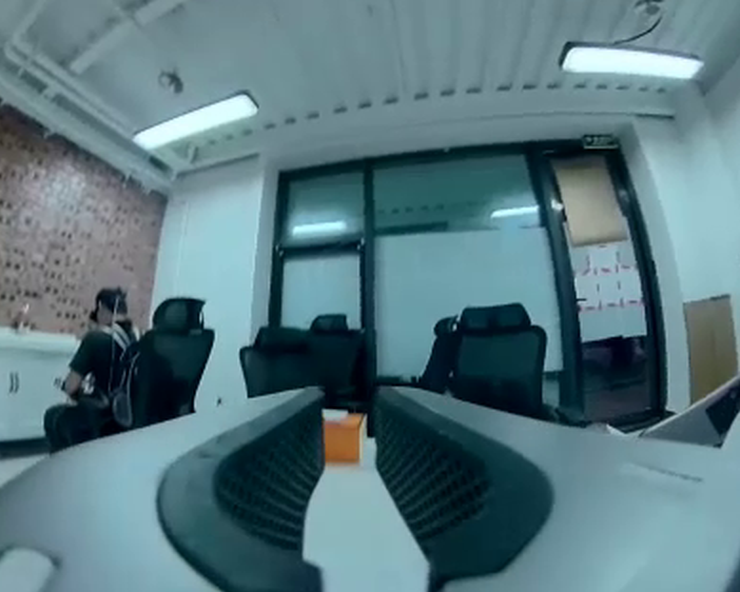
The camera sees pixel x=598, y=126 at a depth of 6.4 ft.
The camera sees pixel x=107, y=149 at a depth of 5.7 ft.
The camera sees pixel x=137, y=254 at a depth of 7.6 ft.
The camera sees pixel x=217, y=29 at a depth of 4.0 ft.
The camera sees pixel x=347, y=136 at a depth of 7.3 ft.
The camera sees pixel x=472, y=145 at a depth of 7.8 ft.
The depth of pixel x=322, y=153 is 8.0 ft.
